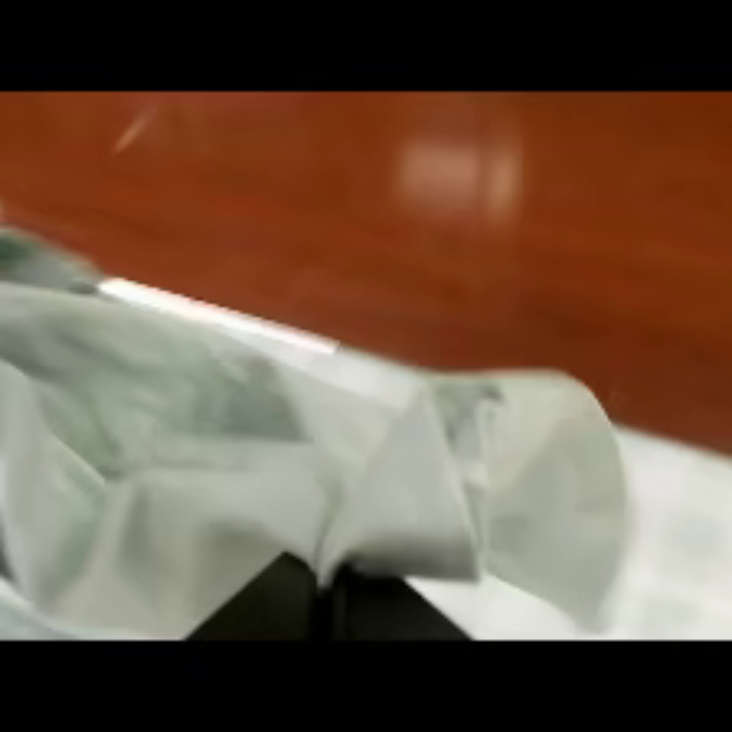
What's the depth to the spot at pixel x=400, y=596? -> 15 cm from the camera.
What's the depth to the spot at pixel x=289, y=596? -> 15 cm from the camera.
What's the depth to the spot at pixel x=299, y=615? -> 14 cm from the camera.
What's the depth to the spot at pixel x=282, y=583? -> 16 cm from the camera.
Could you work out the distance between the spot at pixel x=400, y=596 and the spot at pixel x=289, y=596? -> roughly 2 cm
